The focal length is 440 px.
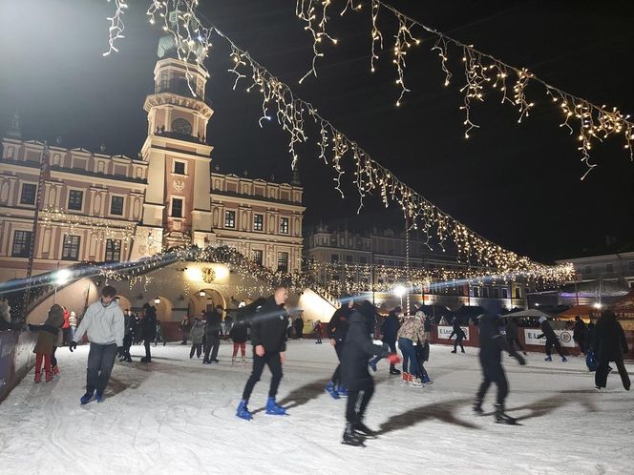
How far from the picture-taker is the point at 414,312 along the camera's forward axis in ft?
35.1

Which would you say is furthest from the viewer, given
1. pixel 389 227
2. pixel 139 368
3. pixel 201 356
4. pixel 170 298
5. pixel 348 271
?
pixel 389 227

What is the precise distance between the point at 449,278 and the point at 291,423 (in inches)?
2666

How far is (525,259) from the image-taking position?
97.0ft

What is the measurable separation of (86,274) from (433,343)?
22.8 meters

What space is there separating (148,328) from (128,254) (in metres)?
28.6

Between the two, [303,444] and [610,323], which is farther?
[610,323]

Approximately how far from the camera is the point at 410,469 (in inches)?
168

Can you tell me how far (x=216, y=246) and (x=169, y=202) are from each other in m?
10.9

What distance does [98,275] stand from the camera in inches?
1142

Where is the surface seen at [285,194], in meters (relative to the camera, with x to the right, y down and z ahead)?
(-3.67, -4.99, 50.84)

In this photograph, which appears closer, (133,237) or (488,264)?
(488,264)

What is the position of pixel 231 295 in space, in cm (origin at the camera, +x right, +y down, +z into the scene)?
(-662, 448, 3431)

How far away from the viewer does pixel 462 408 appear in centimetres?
743

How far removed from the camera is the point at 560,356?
699 inches

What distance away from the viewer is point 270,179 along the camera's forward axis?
50656mm

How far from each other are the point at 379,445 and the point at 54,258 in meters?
41.0

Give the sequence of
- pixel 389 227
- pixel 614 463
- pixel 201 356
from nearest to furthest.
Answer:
pixel 614 463, pixel 201 356, pixel 389 227

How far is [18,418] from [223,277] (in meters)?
28.0

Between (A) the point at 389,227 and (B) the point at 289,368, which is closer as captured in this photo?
(B) the point at 289,368

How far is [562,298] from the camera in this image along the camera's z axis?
5259 cm

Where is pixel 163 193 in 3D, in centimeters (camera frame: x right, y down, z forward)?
(-1463, -424, 4225)

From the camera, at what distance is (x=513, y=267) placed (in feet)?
115
